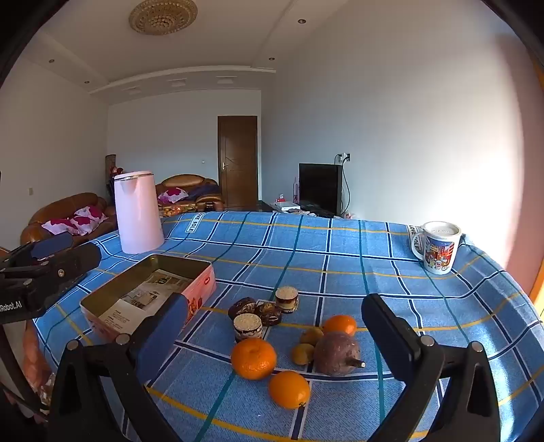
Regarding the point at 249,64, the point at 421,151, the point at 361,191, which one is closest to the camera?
the point at 421,151

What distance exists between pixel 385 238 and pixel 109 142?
5.015 metres

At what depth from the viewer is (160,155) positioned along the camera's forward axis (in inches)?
143.08

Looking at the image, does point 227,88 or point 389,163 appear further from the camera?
point 227,88

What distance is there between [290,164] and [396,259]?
2707 millimetres

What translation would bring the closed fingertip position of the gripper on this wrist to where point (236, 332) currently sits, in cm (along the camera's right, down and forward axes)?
(-4.7, 8.0, 9.6)

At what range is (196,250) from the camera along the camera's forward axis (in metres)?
0.498

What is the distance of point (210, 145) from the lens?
13.081 ft

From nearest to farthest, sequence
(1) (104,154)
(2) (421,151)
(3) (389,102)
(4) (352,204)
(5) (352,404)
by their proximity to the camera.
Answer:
(5) (352,404)
(2) (421,151)
(3) (389,102)
(4) (352,204)
(1) (104,154)

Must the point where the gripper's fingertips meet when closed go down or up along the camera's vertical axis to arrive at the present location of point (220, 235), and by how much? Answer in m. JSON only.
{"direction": "up", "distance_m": 0.034}

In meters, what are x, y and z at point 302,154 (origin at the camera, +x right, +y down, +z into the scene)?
(0.355, -1.033, 2.548)

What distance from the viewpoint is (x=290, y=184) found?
305.2cm

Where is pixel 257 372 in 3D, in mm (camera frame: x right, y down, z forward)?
(-16, 134, 170)

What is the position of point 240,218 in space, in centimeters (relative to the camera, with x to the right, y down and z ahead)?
(-9.5, -4.4, 58.5)

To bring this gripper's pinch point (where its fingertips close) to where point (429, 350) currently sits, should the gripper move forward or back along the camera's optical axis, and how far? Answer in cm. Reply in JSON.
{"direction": "back", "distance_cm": 7.5}

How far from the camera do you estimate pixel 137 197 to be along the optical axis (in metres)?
0.448

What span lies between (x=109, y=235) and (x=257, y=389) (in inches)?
24.83

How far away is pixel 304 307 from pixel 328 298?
0.046 metres

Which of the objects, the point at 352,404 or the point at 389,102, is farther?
the point at 389,102

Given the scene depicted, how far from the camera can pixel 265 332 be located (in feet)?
0.828

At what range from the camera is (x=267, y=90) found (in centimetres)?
351.1

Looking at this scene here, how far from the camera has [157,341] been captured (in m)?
0.069

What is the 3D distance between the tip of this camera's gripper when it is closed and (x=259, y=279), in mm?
252

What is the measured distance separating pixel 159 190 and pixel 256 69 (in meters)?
2.894

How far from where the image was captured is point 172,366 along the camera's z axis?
18.3cm

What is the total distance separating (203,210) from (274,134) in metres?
1.824

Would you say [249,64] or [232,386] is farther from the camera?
[249,64]
